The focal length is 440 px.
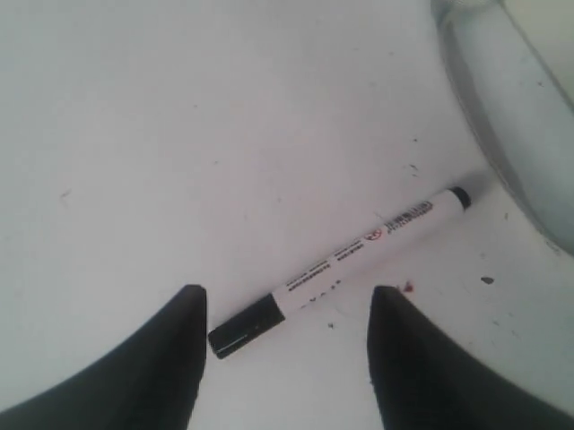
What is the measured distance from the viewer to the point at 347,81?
0.224 m

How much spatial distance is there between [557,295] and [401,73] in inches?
5.15

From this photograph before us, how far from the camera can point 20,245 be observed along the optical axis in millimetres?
208

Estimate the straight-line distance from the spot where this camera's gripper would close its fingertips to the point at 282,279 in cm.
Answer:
8.7

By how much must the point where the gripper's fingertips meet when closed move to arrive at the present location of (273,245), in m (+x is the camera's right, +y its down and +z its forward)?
(-0.008, -0.008, 0.089)

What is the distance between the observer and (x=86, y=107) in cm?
22.1

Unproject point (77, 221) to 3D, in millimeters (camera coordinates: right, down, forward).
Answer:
(-99, 13, 210)

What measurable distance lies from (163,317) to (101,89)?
0.165 meters

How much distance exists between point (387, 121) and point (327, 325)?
0.104 metres

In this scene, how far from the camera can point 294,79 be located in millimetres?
224

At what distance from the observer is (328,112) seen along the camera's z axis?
22.1cm

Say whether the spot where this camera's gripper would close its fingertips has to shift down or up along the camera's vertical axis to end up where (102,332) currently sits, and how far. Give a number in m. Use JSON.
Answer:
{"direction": "down", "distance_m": 0.030}

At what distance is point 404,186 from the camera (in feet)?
0.708

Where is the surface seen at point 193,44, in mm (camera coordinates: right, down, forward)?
(-48, -78, 228)

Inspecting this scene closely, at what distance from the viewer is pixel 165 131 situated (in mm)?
216

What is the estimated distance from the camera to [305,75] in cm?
22.4

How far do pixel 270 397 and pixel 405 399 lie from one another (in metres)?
0.123

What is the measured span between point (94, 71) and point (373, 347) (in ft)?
0.630

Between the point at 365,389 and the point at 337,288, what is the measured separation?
0.046 metres

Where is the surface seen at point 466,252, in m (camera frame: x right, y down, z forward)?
(0.086, 0.027, 0.212)

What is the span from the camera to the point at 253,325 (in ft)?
0.624

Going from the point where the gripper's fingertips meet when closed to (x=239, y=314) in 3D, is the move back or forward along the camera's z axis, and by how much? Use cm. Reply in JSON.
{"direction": "forward", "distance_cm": 7.4}
